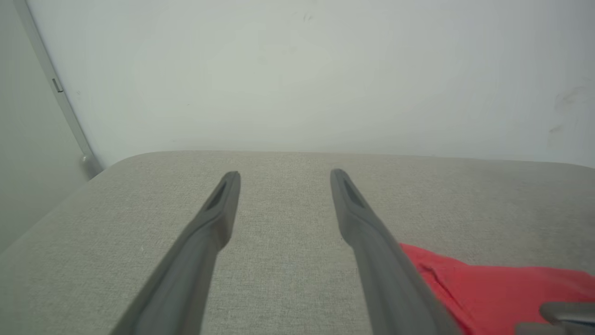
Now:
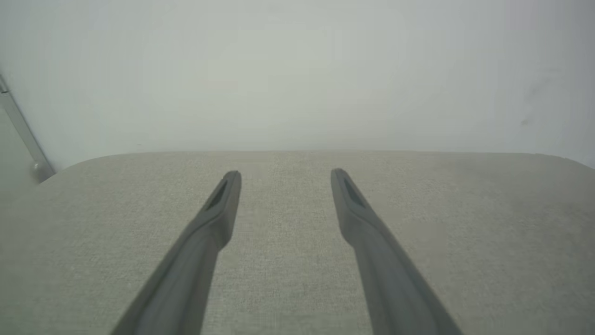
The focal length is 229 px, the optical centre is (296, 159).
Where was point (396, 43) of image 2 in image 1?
[424, 50]
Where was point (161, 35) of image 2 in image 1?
[204, 43]
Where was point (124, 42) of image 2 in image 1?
[169, 48]
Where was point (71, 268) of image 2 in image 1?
[142, 248]
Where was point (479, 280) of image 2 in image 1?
[500, 278]
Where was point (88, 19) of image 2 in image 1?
[138, 27]
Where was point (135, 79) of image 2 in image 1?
[178, 82]
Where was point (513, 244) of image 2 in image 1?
[534, 248]
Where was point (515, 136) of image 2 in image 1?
[543, 143]
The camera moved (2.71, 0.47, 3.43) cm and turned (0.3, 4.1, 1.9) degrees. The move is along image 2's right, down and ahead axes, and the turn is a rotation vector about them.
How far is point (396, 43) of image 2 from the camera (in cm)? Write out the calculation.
Same point in image 1: (424, 50)
Lens distortion: small
With the camera's turn undone = (424, 50) rotated by (-0.3, -4.1, -1.9) degrees = (400, 52)
Shift in y = 52 − 43 = 9 px, too small to triangulate
Estimated depth ≈ 53.0 cm
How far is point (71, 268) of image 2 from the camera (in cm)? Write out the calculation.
Same point in image 1: (142, 248)
Lens distortion: too large to triangulate
Estimated depth ≈ 21.3 cm
